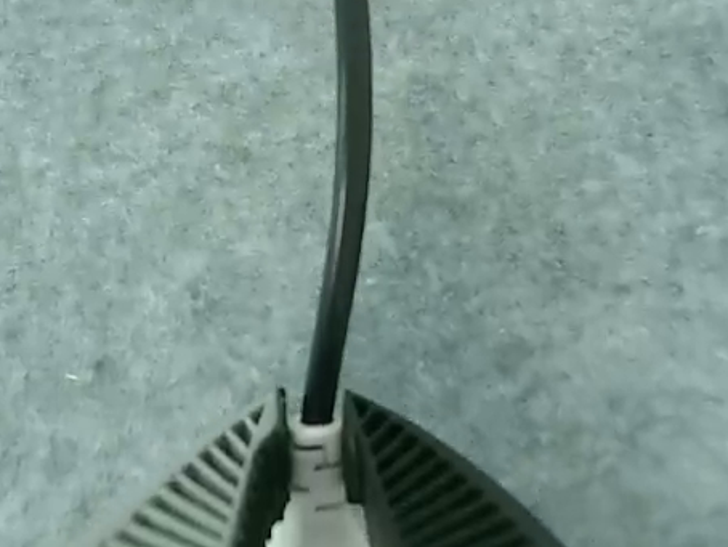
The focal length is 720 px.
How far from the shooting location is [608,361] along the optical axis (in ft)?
0.56

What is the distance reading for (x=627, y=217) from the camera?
182 millimetres

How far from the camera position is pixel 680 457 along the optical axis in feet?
0.53

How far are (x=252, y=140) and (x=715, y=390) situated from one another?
0.428 feet

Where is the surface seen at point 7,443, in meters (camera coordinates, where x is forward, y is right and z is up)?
(0.171, -0.084, -0.040)

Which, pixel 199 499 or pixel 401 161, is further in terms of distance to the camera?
pixel 401 161

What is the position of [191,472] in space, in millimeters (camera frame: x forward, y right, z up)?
(109, -26, -30)

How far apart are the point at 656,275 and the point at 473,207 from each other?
0.05 metres

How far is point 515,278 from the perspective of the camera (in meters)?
0.18

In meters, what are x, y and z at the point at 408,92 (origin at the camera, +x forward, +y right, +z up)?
(0.196, 0.012, 0.049)

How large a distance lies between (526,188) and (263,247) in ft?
0.23

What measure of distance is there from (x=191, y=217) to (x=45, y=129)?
0.162ft

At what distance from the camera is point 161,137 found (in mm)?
196

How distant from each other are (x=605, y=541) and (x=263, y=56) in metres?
0.15

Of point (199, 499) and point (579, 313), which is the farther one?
point (579, 313)

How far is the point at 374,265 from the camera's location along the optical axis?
0.18 metres

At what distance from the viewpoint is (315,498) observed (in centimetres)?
12.6

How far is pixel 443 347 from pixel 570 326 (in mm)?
31

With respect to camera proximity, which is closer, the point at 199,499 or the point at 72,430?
the point at 199,499

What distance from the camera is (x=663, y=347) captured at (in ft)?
0.56

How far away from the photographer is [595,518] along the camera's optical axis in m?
0.16
